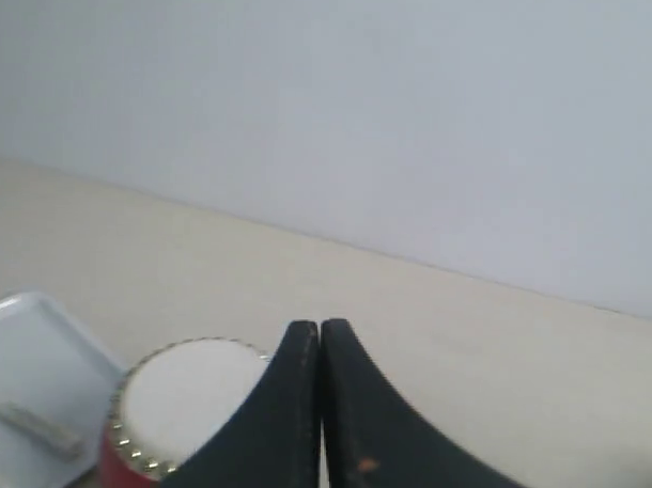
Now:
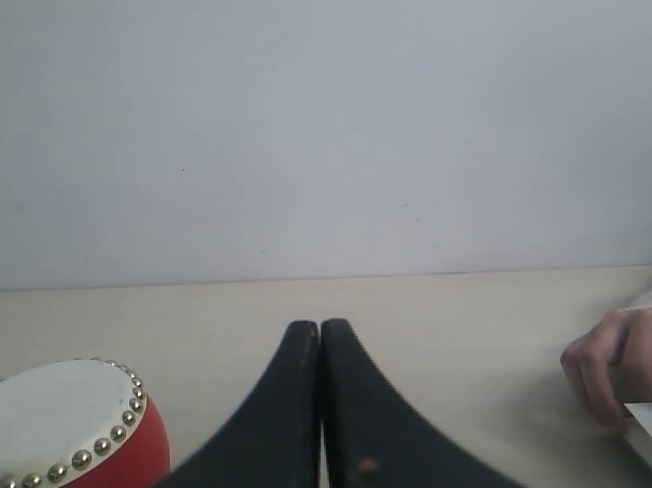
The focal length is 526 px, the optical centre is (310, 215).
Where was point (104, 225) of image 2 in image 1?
[268, 175]
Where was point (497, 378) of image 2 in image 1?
[628, 459]
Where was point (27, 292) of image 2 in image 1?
[192, 212]
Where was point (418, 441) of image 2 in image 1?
on the gripper
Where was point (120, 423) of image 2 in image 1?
hidden
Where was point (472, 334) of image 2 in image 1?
[613, 397]
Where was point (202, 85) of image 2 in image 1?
[395, 68]
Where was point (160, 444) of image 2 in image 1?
hidden
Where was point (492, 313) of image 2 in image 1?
[641, 377]
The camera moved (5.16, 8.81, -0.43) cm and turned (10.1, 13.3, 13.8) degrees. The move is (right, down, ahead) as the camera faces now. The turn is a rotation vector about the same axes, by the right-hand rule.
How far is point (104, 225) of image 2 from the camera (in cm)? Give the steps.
Same point in image 1: (268, 175)
Lens distortion: small
With the camera's turn undone = (268, 175) rotated by (-10.1, -13.3, -13.8) degrees = (143, 295)
Shift in y = 295 − 225 = 70 px
Pixels from centre = 295 − 215 = 80 px
Depth = (focal length × move down − pixels from centre × move ahead) ÷ shift = (526 × 8.81 − 80 × (-0.43)) ÷ 70 = (4634.06 − (-34.4)) ÷ 70 = 4668.46 ÷ 70 = 66.7 cm
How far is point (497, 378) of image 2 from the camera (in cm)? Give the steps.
Same point in image 1: (628, 459)
Lens distortion: small
With the camera's turn undone = (628, 459) rotated by (-10.1, -13.3, -13.8) degrees = (555, 474)
Shift in y = 474 − 378 = 96 px
Pixels from centre = 474 − 215 = 259 px
Depth = (focal length × move down − pixels from centre × move ahead) ÷ shift = (526 × 8.81 − 259 × (-0.43)) ÷ 96 = (4634.06 − (-111.37)) ÷ 96 = 4745.43 ÷ 96 = 49.4 cm
